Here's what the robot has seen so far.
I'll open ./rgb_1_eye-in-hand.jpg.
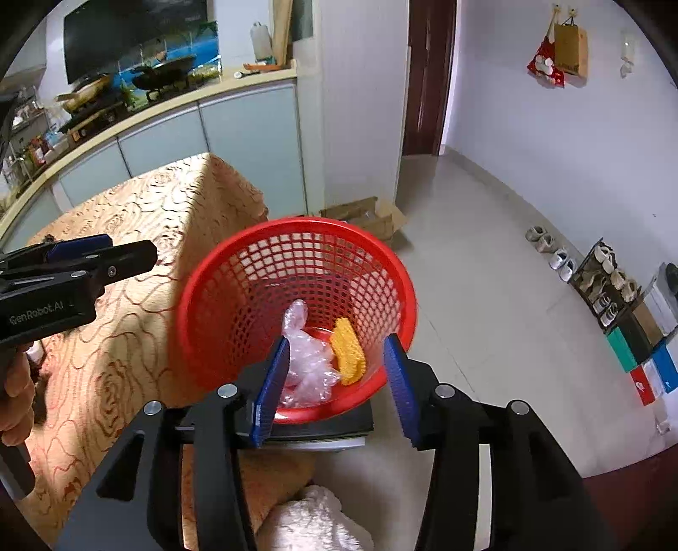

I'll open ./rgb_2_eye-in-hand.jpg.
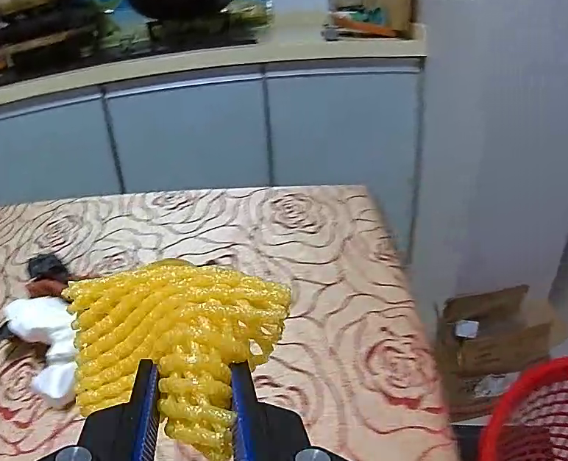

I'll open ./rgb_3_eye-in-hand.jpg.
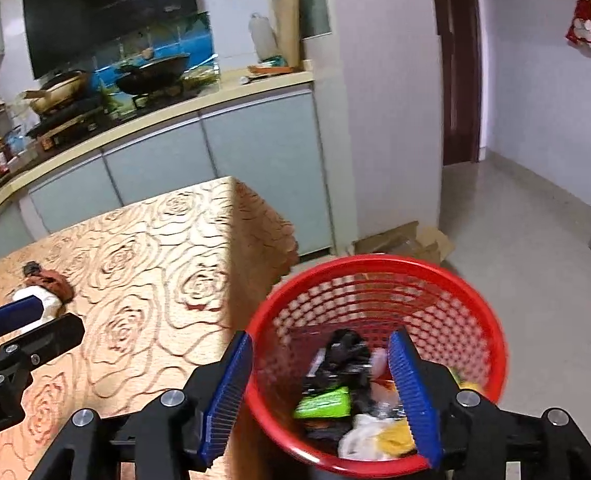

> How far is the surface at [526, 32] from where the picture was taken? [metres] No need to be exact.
1.20 metres.
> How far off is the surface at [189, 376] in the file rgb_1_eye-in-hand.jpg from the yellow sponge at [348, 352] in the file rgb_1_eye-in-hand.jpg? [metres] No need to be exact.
0.19 metres.
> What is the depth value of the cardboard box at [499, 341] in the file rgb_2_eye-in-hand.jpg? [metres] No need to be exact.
0.93 metres.
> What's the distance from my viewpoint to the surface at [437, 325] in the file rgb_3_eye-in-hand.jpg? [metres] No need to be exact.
0.29 metres.
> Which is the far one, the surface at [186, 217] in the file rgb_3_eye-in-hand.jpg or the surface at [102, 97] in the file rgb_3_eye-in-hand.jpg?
The surface at [102, 97] in the file rgb_3_eye-in-hand.jpg.
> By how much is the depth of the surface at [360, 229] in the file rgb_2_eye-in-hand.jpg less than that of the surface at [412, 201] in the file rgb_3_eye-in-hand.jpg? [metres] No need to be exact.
0.57 metres.
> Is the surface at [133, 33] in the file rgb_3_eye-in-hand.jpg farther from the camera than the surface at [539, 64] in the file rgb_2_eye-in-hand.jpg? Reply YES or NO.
YES.
